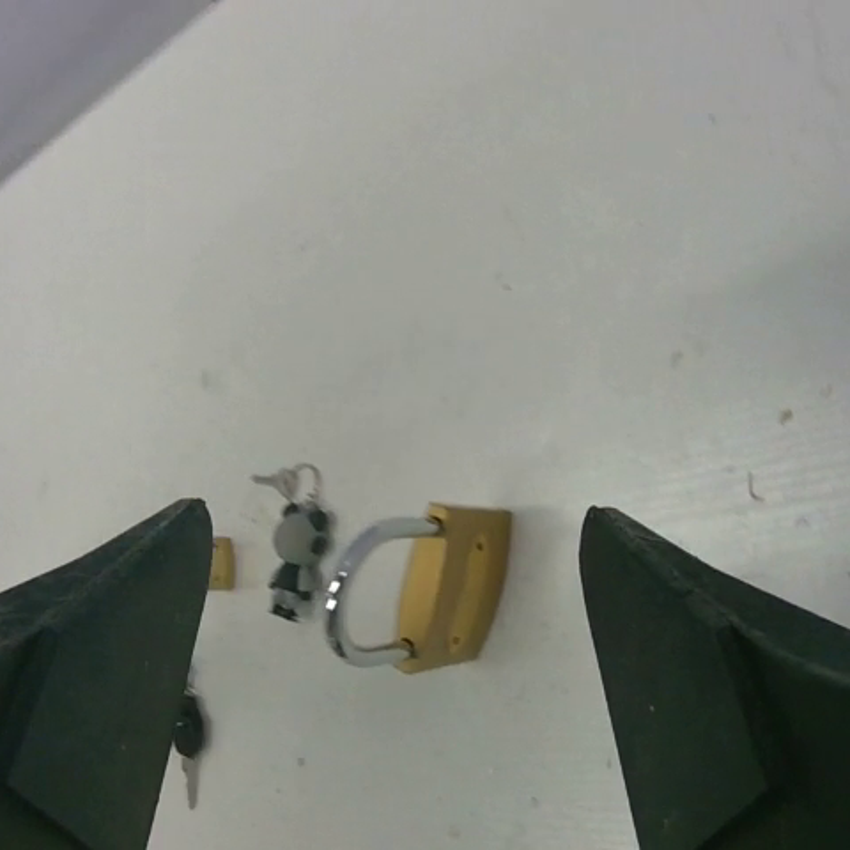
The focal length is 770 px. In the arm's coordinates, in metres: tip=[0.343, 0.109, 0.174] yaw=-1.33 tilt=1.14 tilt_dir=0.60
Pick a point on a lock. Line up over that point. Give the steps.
Lock: pixel (459, 553)
Where the gripper would land: (683, 525)
Offset right in the picture ≈ -0.076 m
Offset up in the picture ≈ -0.010 m
Picture right, in the arm's axes = (cos(yaw), sin(yaw)) = (cos(-1.33), sin(-1.33)) = (0.238, -0.971)
Picture up, in the arm's axes = (-sin(yaw), cos(yaw)) = (0.971, 0.238)
Move = offset right * picture right + offset up * picture up = -0.076 * (0.238, -0.971) + (-0.010) * (0.971, 0.238) = (-0.028, 0.071) m
Target = tip + move = (0.343, 0.109) + (-0.028, 0.071) = (0.315, 0.180) m
Distance to move = sqrt((-0.028)^2 + 0.071^2) = 0.076 m
Lined up to begin with (within 0.02 m)? 0.076 >= 0.02, so no
